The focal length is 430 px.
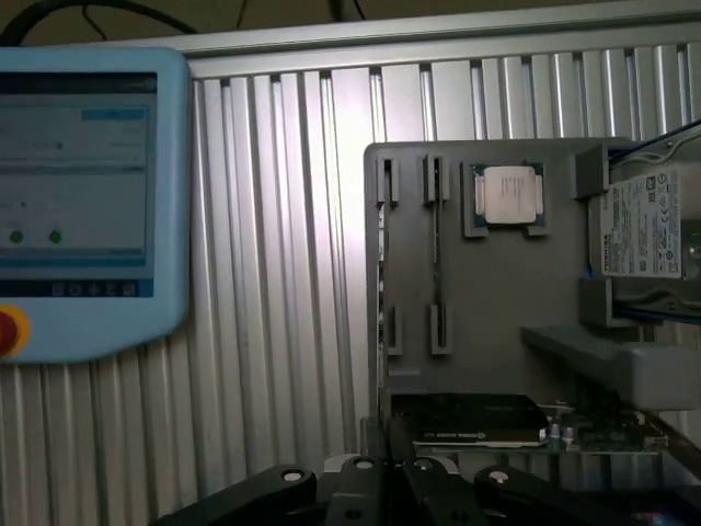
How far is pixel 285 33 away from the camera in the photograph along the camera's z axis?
34.0 cm

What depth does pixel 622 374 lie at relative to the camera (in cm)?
20.1

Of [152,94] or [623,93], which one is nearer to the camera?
[152,94]

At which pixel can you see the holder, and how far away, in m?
(493,318), 0.330 m

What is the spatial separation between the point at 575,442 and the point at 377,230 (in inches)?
7.55

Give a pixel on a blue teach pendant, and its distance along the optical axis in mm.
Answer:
[77,197], 312 mm

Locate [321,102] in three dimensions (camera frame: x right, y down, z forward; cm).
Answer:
(-2.2, -13.2, 34.4)

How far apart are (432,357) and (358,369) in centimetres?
5.8

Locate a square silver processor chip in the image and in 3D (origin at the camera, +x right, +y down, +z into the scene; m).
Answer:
(509, 196), at (0.118, -0.053, 0.316)

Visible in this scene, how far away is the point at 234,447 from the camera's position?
0.340 m

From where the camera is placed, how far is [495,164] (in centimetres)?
32.2

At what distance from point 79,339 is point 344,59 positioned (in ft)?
0.945

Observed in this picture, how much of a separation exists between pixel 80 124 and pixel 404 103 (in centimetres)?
24.4

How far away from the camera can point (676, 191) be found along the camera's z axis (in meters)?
0.232

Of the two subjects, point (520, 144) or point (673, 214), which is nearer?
point (673, 214)

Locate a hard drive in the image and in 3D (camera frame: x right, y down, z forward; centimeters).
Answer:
(646,225), at (17.9, -2.6, 25.6)

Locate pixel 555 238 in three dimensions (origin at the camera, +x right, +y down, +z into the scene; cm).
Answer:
(15.8, -2.3, 32.9)

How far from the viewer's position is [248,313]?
34.0 centimetres

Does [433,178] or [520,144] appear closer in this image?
[433,178]

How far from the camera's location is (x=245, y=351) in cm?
34.4

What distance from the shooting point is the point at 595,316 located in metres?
0.306
